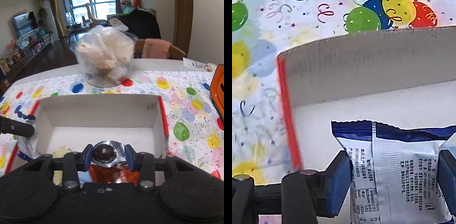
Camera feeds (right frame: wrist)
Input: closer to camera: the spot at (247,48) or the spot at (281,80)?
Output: The spot at (281,80).
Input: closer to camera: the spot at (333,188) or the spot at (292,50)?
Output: The spot at (333,188).
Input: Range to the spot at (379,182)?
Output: 14.6 cm.
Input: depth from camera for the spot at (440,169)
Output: 13.5 cm.
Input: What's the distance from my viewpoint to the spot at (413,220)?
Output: 14.7 cm.
